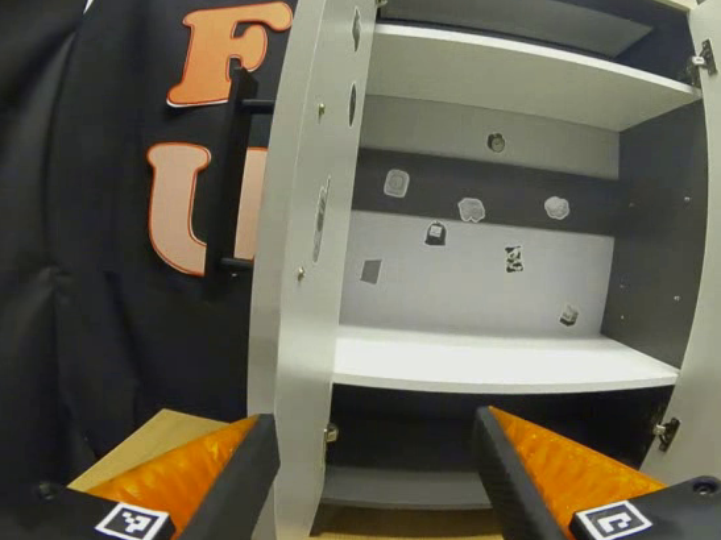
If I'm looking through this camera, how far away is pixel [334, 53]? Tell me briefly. Somewhere near 8.8 in.
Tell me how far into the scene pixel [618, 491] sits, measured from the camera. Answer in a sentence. It's 3.2 in away.
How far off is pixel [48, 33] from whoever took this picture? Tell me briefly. Roughly 25.2 in.
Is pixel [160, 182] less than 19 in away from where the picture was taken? no
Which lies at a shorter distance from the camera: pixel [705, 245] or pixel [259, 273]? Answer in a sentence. Pixel [259, 273] sits closer.
